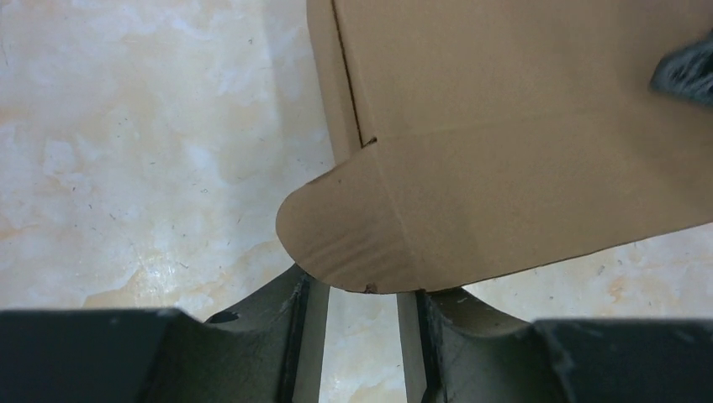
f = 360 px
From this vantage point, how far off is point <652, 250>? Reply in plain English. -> Roughly 212 mm from the viewpoint.
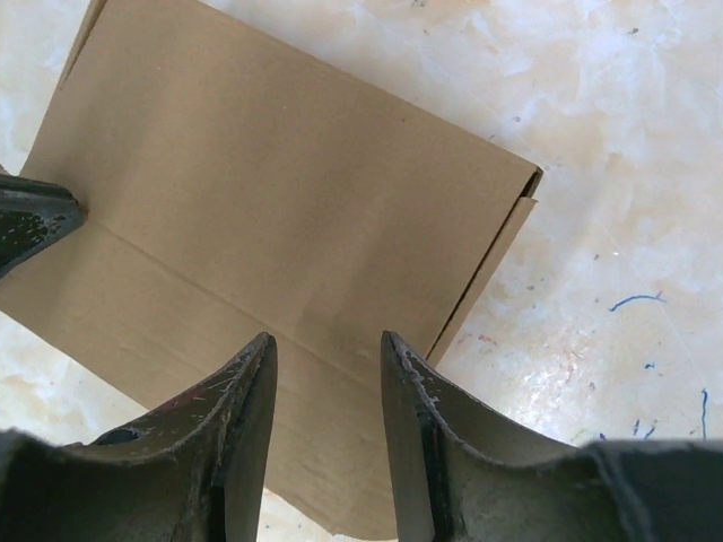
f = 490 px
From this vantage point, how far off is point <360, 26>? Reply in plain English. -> Roughly 216 mm from the viewpoint.
